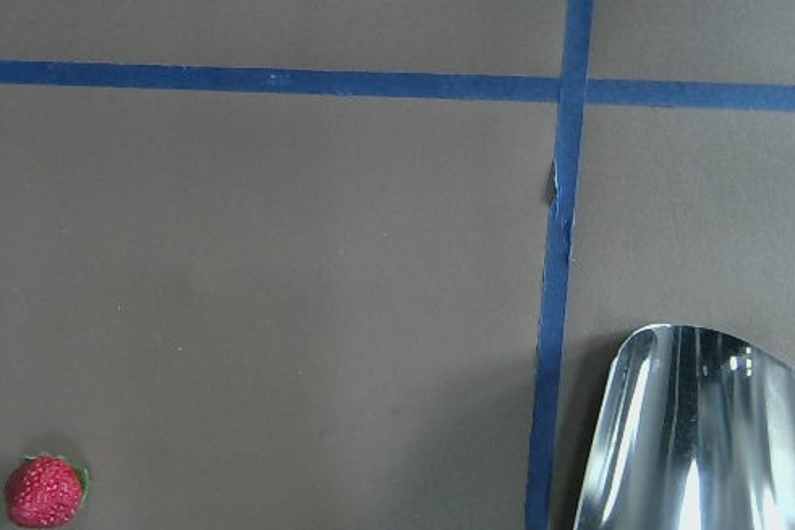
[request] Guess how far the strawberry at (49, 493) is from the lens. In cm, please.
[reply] 31.7 centimetres
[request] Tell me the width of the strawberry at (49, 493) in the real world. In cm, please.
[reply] 3.3 centimetres
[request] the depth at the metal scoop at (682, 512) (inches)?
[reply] 11.5 inches
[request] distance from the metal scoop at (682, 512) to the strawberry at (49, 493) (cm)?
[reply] 25.7 centimetres
